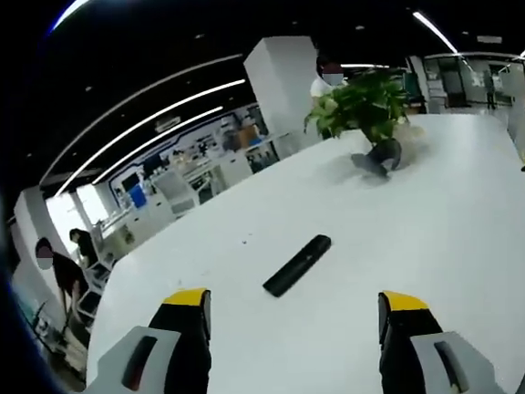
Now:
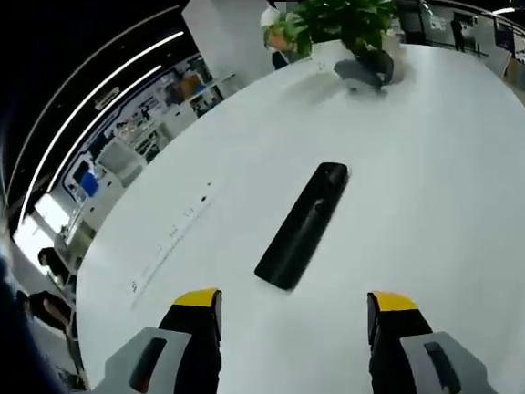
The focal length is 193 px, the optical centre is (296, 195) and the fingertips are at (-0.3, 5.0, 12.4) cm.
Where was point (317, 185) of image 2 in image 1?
[311, 247]
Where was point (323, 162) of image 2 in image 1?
[319, 234]
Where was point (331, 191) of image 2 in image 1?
[316, 253]
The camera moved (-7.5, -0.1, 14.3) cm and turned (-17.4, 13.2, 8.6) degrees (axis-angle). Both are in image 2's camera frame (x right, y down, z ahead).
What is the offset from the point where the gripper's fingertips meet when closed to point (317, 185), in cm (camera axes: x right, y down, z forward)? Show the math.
Match in image 1: (311, 247)
Lens distortion: small
With the camera's turn undone = (311, 247) rotated by (17.4, -13.2, -8.6) degrees = (269, 188)
Parallax in x = 269 − 317 = -48 px
Pixels from centre = 269 − 296 = -27 px
Depth = (focal length × move right − pixels from centre × move ahead) / parallax = (193 × (-7.5) − (-27) × 14.3) / (-48) = (-1447.5 − (-386.1)) / (-48) = -1061.4 / (-48) = 22.1 cm
Right of the camera = (x − centre x) × depth / focal length = (317 − 296) × 22.1 / 193 = 2.4 cm
Down from the camera = (y − centre y) × depth / focal length = (185 − 195) × 22.1 / 193 = -1.1 cm
Offset = (right, down, depth) − fingertips = (2.4, -1.1, 22.1) − (-0.3, 5.0, 12.4) = (2.7, -6.1, 9.7) cm
Is that point where the fingertips would close? no
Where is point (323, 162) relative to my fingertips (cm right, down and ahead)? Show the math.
Match in image 1: (319, 234)
Lens distortion: small
With the camera's turn undone = (319, 234) rotated by (17.4, -13.2, -8.6) degrees = (275, 174)
Parallax in x = 275 − 323 = -48 px
Pixels from centre = 275 − 296 = -21 px
Depth = (focal length × move right − pixels from centre × move ahead) / parallax = (193 × (-7.5) − (-21) × 14.3) / (-48) = (-1447.5 − (-300.3)) / (-48) = -1147.2 / (-48) = 23.9 cm
Right of the camera = (x − centre x) × depth / focal length = (323 − 296) × 23.9 / 193 = 3.3 cm
Down from the camera = (y − centre y) × depth / focal length = (162 − 195) × 23.9 / 193 = -4.1 cm
Offset = (right, down, depth) − fingertips = (3.3, -4.1, 23.9) − (-0.3, 5.0, 12.4) = (3.6, -9.1, 11.5) cm
Is that point where the fingertips would close? no
